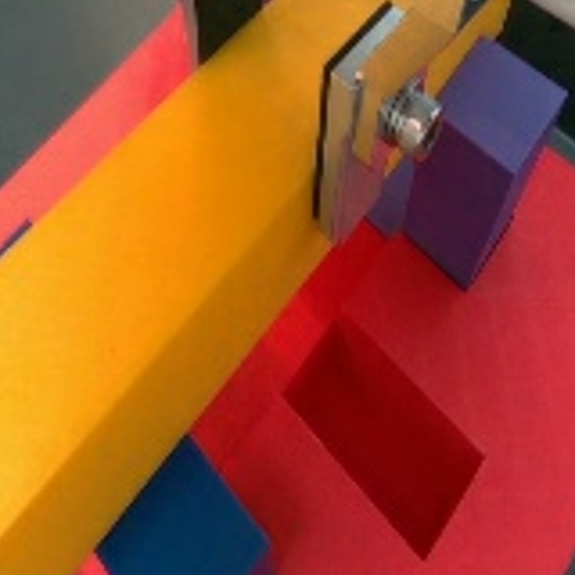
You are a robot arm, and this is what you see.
<question>Next: the surface at column 339, row 185 or the surface at column 325, row 558, which is closer to the camera?
1: the surface at column 325, row 558 2: the surface at column 339, row 185</question>
<answer>2</answer>
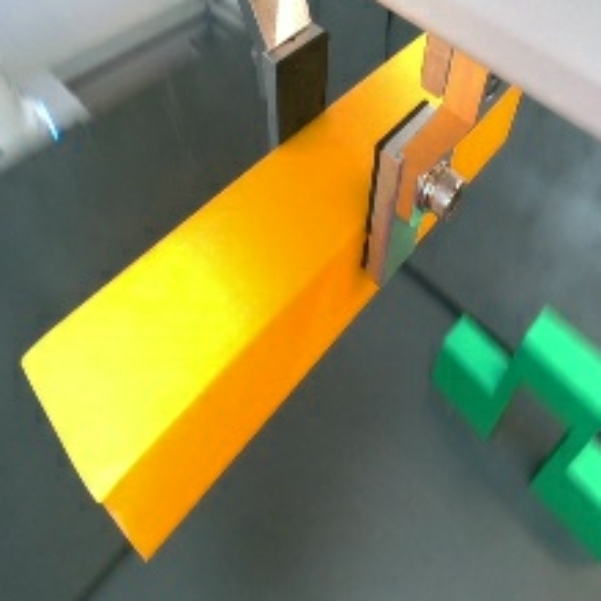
<question>Next: the surface at column 113, row 468 or the surface at column 381, row 416, which is closer to the camera?
1: the surface at column 113, row 468 2: the surface at column 381, row 416</question>
<answer>1</answer>
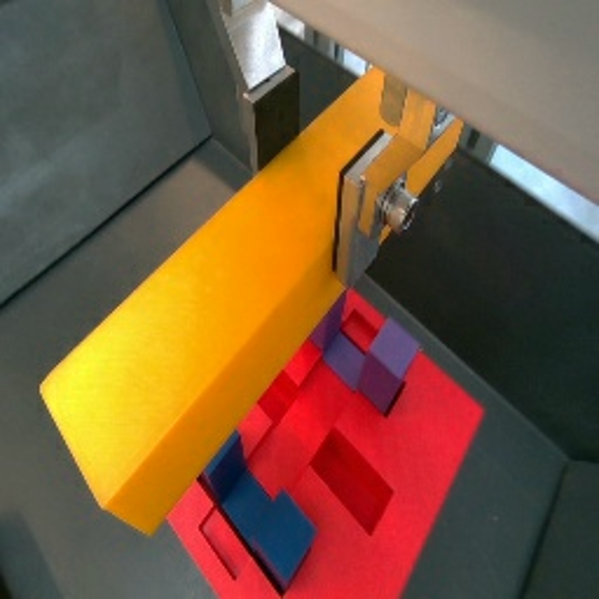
<question>Next: the surface at column 529, row 558 or the surface at column 101, row 314, which is closer to the camera?
1: the surface at column 101, row 314 2: the surface at column 529, row 558</question>
<answer>2</answer>
